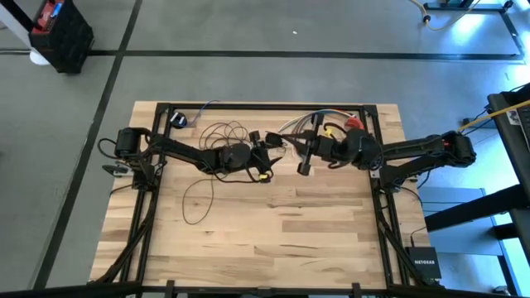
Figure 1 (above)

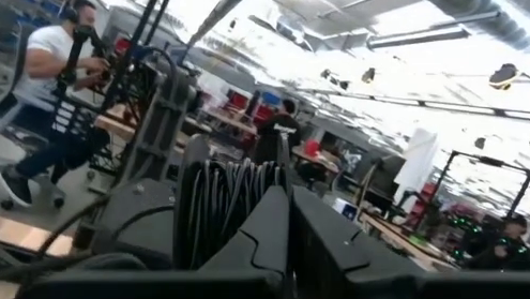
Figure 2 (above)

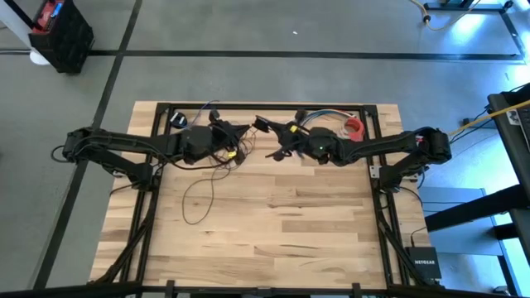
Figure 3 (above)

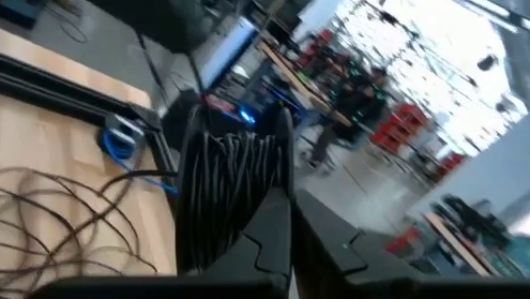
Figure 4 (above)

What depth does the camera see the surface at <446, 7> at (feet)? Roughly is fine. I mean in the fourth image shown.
Seen from the camera, the surface at <446, 7> lies at a depth of 14 ft.
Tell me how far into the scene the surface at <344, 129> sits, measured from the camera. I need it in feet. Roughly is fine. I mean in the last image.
The camera is separated from the surface at <344, 129> by 12 ft.
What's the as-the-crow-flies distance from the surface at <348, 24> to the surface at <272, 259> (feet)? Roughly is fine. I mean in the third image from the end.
Measured in 3D, the distance from the surface at <348, 24> to the surface at <272, 259> is 18 ft.
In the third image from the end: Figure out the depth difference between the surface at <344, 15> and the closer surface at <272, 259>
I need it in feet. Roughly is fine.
The depth gap between the surface at <272, 259> and the farther surface at <344, 15> is 16 ft.
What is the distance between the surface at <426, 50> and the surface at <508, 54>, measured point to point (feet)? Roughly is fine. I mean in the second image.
Straight-line distance, the surface at <426, 50> to the surface at <508, 54>: 4 ft.
